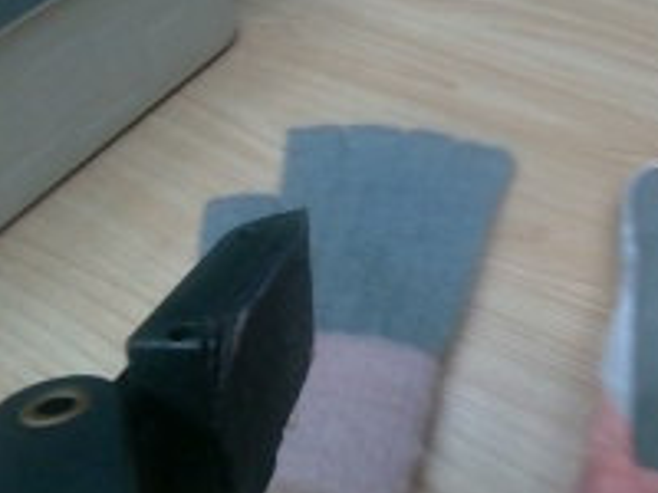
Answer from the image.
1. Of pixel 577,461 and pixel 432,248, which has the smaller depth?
pixel 577,461
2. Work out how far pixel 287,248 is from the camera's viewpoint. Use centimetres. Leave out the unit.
9.4
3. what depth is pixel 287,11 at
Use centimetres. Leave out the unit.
37.7
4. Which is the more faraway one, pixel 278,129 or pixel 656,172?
pixel 278,129
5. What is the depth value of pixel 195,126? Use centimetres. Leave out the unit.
32.9
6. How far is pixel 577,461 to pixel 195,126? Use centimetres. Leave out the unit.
21.6
